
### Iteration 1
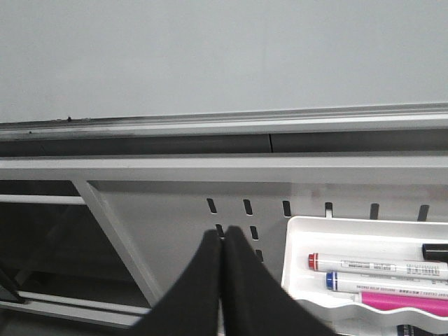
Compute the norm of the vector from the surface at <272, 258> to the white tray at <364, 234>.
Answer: 11.6 cm

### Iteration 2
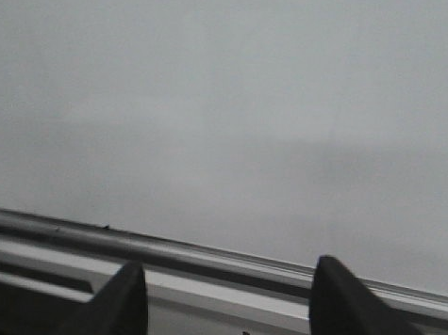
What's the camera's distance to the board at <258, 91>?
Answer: 26.1 cm
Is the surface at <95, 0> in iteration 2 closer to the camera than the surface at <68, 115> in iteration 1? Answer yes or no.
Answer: yes
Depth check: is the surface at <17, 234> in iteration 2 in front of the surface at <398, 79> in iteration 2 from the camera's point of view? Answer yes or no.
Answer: no
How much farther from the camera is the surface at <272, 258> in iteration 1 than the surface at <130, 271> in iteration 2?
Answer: 30.1 cm
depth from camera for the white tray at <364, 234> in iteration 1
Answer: 33.3 cm
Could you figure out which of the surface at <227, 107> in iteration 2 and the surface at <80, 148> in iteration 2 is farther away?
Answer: the surface at <80, 148> in iteration 2
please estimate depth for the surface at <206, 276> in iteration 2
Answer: 38.0 cm
